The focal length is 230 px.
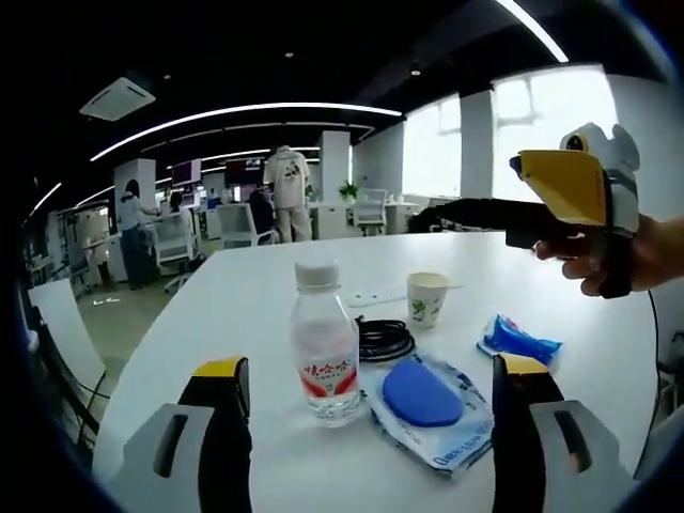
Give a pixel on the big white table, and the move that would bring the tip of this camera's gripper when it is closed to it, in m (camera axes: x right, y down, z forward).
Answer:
(246, 321), offset (-0.219, 0.057, 0.248)

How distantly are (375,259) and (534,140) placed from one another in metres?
2.55

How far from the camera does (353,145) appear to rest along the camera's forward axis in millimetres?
6198

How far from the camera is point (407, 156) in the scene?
4.17 meters

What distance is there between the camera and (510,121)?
1957 millimetres

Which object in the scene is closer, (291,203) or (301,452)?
(301,452)

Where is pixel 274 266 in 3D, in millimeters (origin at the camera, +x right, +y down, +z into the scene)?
(-280, 10, 660)

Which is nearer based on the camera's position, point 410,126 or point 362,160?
point 410,126

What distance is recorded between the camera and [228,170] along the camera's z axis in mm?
2626

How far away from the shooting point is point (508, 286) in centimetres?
52.3

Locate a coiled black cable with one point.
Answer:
(382, 339)

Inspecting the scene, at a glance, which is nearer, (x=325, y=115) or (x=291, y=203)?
(x=291, y=203)

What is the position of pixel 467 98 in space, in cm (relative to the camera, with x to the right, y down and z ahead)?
(149.2, -239.0, 238.7)

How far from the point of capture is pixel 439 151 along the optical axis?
3.34 metres

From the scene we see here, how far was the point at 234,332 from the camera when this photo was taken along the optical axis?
13.16 inches

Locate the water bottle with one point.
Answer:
(324,347)

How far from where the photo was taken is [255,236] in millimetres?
2050

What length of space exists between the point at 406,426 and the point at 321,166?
18.688 feet

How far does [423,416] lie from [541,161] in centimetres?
24.0

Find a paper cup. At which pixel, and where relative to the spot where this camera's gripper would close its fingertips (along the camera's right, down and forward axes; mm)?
[428,297], offset (103, 4, 225)

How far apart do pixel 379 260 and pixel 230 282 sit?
462 mm

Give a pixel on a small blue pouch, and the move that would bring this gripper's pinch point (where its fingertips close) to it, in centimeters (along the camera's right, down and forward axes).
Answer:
[517, 339], offset (23.9, 6.7, 15.3)

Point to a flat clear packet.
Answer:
[451,442]
